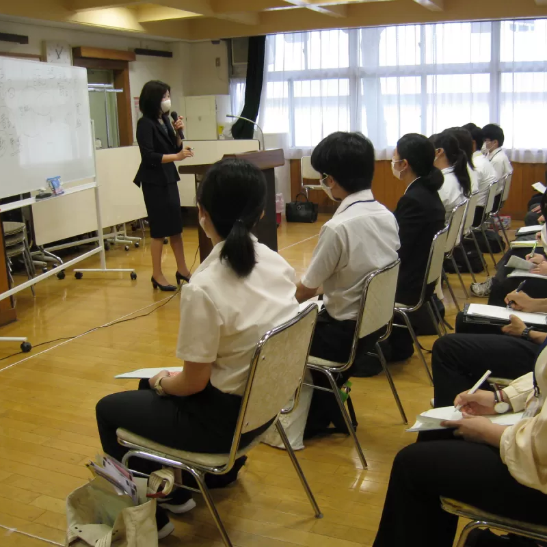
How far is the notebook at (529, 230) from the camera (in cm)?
445.3
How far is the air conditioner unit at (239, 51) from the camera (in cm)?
876.6
